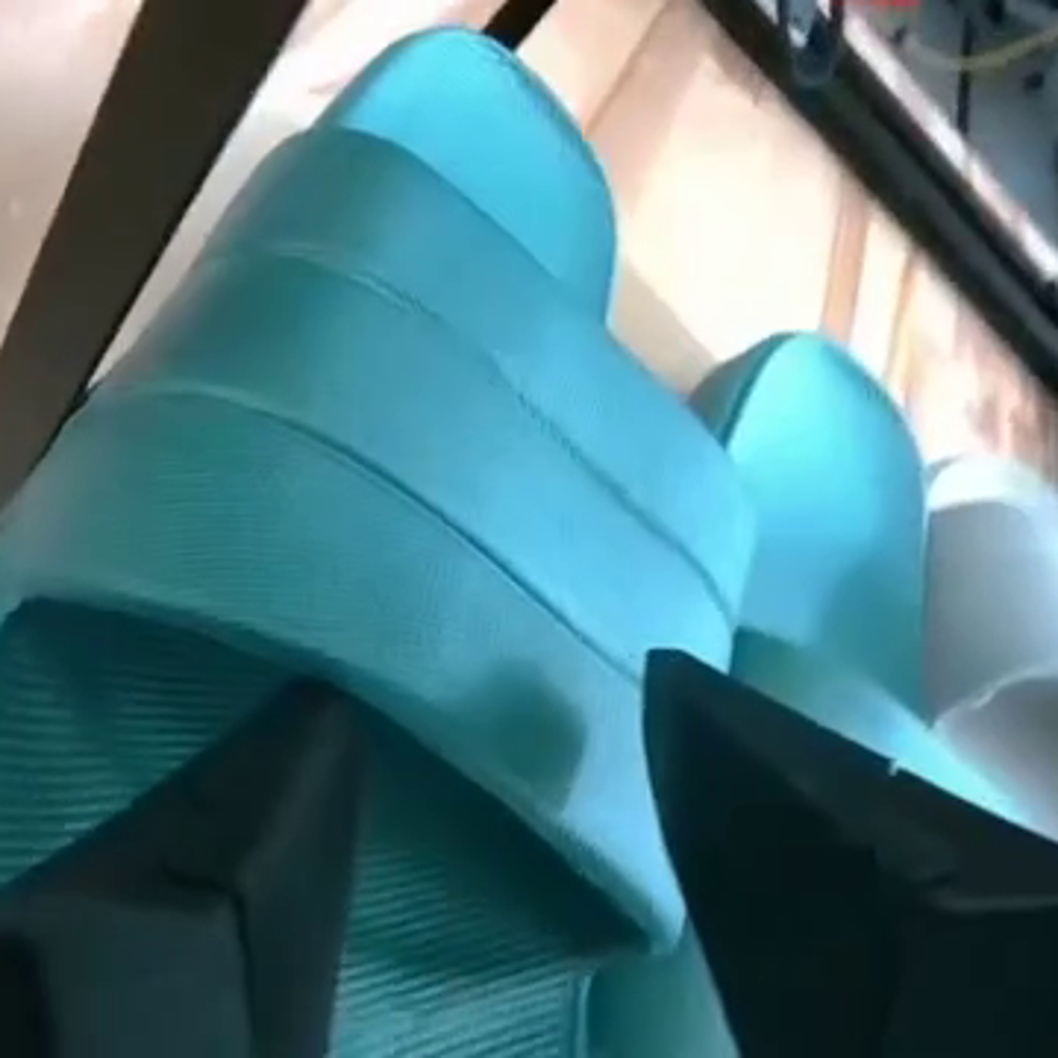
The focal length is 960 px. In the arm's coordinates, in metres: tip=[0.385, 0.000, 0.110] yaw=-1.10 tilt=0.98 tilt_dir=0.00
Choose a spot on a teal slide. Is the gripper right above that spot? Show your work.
Teal slide: pixel (377, 489)
Going straight down, the gripper lands at: (526, 684)
Error right in the picture: about -0.020 m
Error up in the picture: about 0.019 m
Picture right, in the arm's axes = (cos(yaw), sin(yaw)) = (cos(-1.10), sin(-1.10)) = (0.454, -0.891)
Picture up, in the arm's axes = (-sin(yaw), cos(yaw)) = (0.891, 0.454)
Move = error right * picture right + error up * picture up = -0.020 * (0.454, -0.891) + 0.019 * (0.891, 0.454) = (0.008, 0.026) m
New position = tip + move = (0.385, 0.000) + (0.008, 0.026) = (0.393, 0.026) m
Distance to move = sqrt(0.008^2 + 0.026^2) = 0.027 m
Lined up (within 0.02 m)? 0.027 >= 0.02, so no
